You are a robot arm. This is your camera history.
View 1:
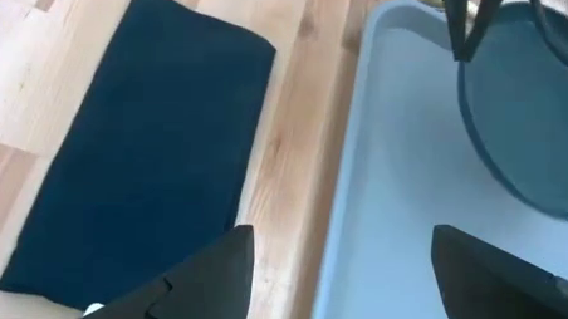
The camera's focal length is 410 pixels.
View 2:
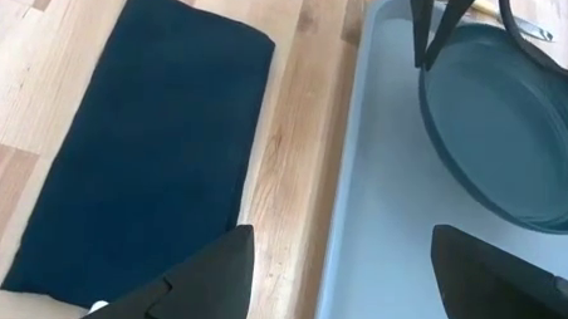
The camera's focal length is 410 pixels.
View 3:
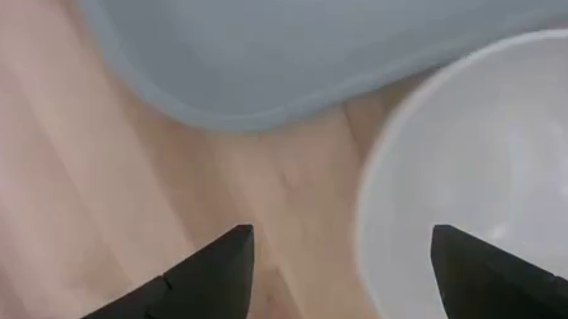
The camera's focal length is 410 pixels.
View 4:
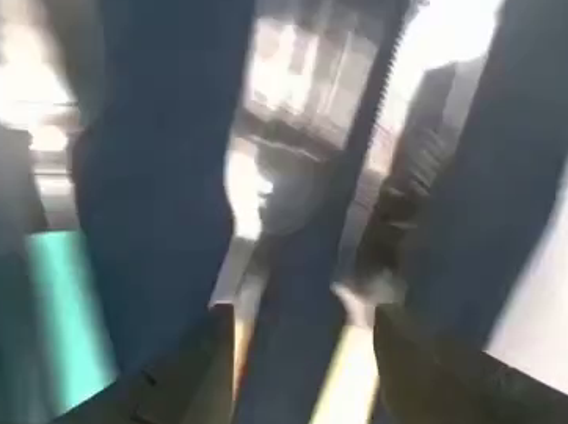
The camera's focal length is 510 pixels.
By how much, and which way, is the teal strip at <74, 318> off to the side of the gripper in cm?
6.5 cm left
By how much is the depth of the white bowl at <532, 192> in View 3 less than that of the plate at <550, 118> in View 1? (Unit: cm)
11.4 cm
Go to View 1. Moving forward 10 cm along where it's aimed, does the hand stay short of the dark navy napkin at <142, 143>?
yep
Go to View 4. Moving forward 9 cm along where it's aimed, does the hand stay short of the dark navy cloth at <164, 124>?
nope
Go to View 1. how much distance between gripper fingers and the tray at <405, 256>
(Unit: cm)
roughly 25.0 cm
